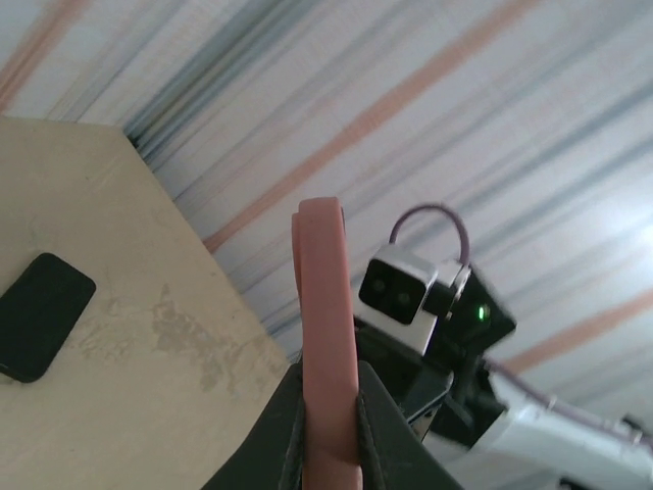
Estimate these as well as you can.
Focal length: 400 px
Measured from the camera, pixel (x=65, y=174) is 57.1 cm away.
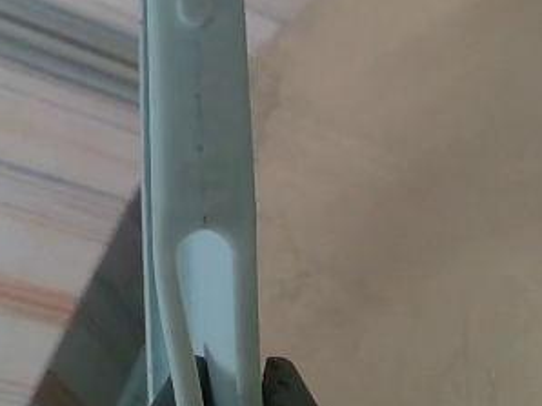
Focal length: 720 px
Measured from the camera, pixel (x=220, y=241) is 7.4 cm away.
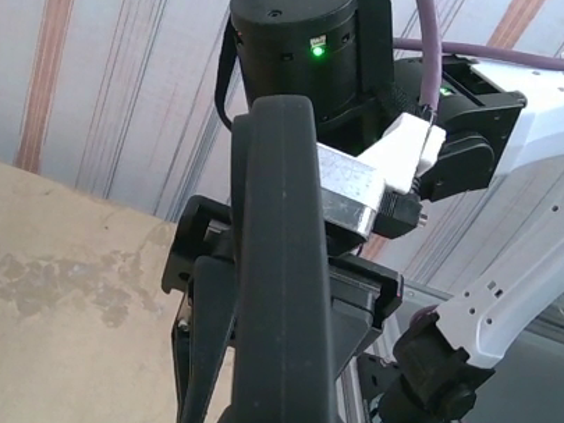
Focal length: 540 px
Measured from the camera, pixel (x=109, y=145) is 76.0 cm away.
